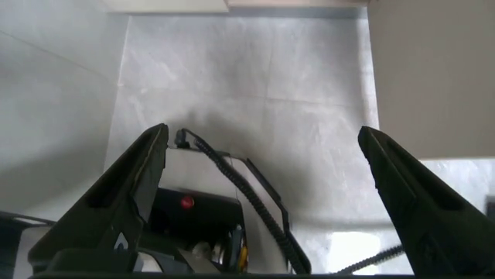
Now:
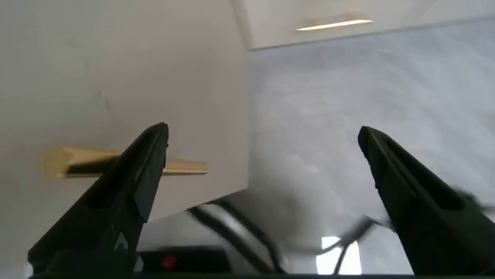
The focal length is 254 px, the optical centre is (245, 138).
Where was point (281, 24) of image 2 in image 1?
out of view
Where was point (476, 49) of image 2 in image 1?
out of view
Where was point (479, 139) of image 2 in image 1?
out of view
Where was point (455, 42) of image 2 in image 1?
out of view
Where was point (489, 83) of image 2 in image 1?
out of view
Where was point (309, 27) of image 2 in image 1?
out of view
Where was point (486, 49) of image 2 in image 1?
out of view
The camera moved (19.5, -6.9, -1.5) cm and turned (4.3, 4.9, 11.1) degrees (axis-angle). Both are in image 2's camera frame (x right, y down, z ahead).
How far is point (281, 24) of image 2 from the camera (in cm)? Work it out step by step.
Same point in image 1: out of view, so can't triangulate
Depth by eye ~ 62.0 cm
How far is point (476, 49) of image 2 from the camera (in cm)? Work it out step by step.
Same point in image 1: out of view, so can't triangulate
Depth by eye ~ 72.6 cm
